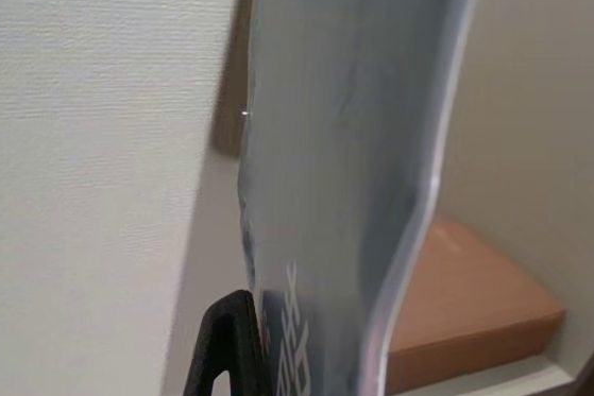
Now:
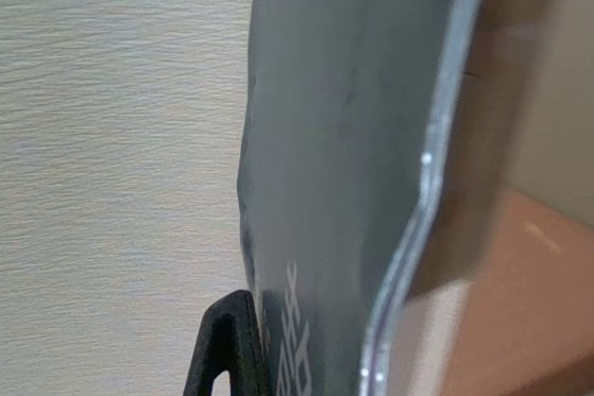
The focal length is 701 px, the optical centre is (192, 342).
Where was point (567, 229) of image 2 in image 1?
[469, 241]
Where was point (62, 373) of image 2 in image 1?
[80, 143]
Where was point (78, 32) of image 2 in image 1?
out of view
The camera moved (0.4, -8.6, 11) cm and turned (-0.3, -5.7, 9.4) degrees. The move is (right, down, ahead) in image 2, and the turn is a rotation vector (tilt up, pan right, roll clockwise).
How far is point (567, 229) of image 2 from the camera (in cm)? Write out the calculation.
In image 1: (469, 241)
Lens distortion: small
With the camera's turn undone = (469, 241) rotated by (0.3, 5.7, -9.4) degrees = (531, 181)
Parallax in y = 181 - 229 = -48 px
Pixels from centre = 181 - 342 = -161 px
Depth = (focal length * move down - pixels from centre * move ahead) / parallax = (701 * (-8.6) - (-161) * 11) / (-48) = (-6028.6 - (-1771)) / (-48) = -4257.6 / (-48) = 88.7 cm
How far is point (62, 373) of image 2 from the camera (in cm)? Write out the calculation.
In image 1: (80, 143)
Lens distortion: small
With the camera's turn undone = (80, 143) rotated by (0.3, 5.7, -9.4) degrees = (119, 157)
Parallax in y = 157 - 373 = -216 px
Pixels from centre = 157 - 342 = -185 px
Depth = (focal length * move down - pixels from centre * move ahead) / parallax = (701 * (-8.6) - (-185) * 11) / (-216) = (-6028.6 - (-2035)) / (-216) = -3993.6 / (-216) = 18.5 cm
